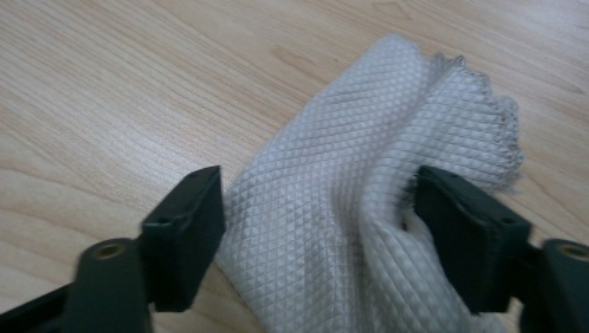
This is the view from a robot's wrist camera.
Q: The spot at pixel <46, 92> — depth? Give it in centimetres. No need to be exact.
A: About 12 centimetres from the camera.
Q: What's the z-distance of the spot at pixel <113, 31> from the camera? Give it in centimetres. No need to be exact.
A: 13 centimetres.
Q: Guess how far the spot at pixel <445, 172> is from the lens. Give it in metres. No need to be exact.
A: I'd say 0.09 metres.
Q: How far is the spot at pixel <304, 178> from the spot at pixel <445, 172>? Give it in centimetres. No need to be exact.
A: It's about 4 centimetres.
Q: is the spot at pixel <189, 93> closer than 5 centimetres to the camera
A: no
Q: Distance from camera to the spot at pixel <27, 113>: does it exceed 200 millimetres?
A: no
